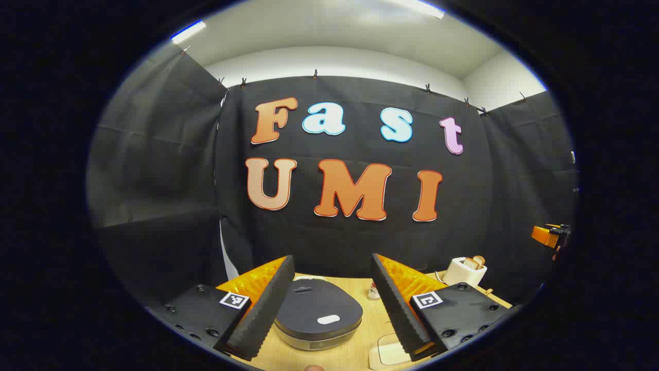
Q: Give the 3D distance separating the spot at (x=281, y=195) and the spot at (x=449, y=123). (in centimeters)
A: About 113.9 centimeters
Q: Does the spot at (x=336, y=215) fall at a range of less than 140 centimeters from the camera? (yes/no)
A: Yes
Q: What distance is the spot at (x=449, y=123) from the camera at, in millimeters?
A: About 773 millimeters
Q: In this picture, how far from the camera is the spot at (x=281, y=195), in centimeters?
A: About 81.5 centimeters
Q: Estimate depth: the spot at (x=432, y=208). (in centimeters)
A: About 77.4 centimeters
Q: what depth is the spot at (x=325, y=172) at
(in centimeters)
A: About 79.1 centimeters
